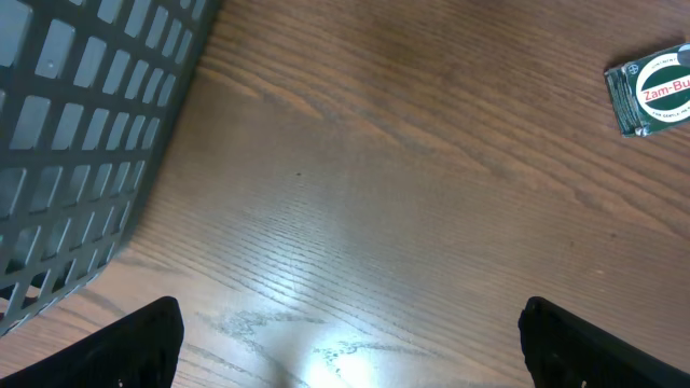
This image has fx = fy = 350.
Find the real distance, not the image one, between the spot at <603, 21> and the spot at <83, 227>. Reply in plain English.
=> My estimate is 446 mm.
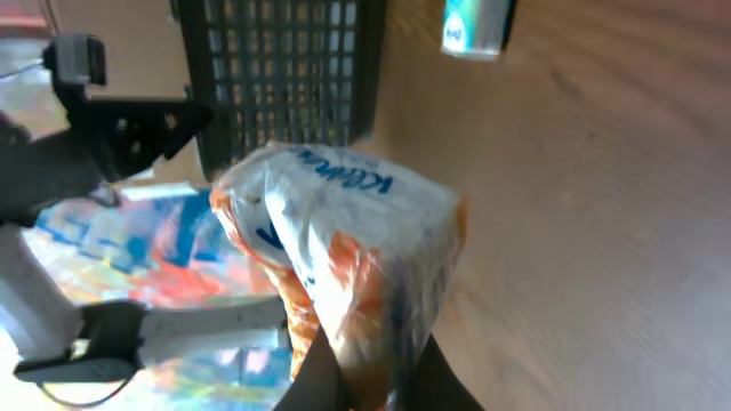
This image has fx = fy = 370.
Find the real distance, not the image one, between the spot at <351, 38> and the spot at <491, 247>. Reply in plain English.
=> My estimate is 372 mm.
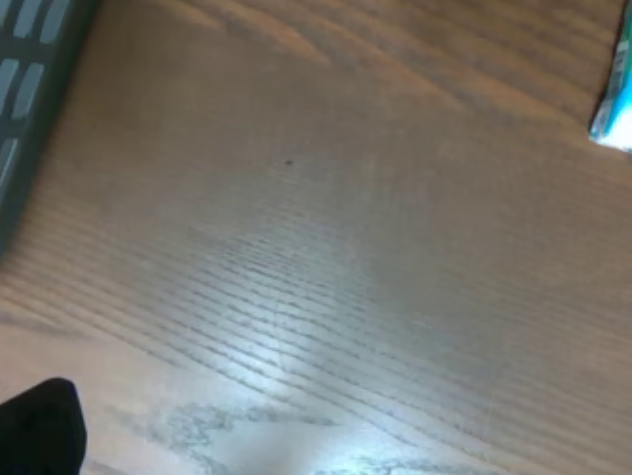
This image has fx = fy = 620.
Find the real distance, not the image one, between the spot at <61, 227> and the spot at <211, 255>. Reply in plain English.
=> My estimate is 84 mm.
